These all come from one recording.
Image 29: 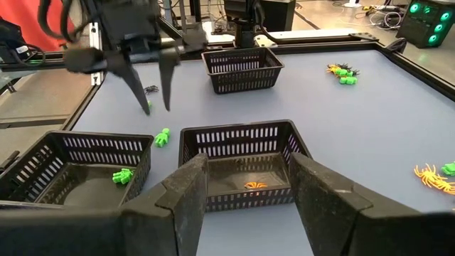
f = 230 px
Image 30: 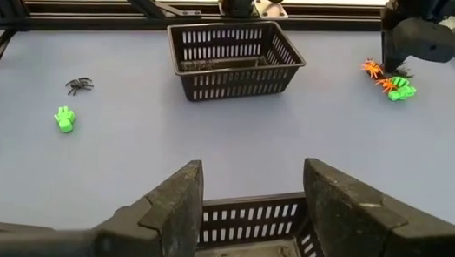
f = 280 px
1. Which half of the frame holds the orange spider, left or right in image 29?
right
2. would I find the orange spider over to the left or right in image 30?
right
